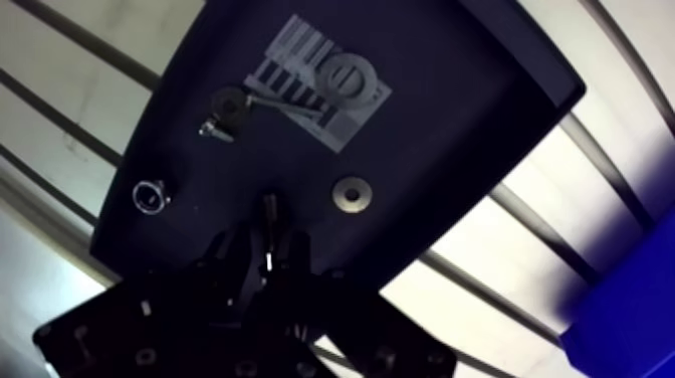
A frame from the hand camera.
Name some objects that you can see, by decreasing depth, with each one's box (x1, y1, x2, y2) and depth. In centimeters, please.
1. metal washer: [332, 177, 373, 213], 17.5 cm
2. blue plastic bin: [561, 212, 675, 378], 16.4 cm
3. silver bolt: [199, 118, 234, 143], 15.6 cm
4. metal washer: [211, 86, 250, 134], 15.6 cm
5. silver bolt: [246, 94, 322, 118], 15.0 cm
6. dark blue tray: [91, 0, 585, 288], 14.7 cm
7. metal washer: [316, 53, 379, 109], 14.4 cm

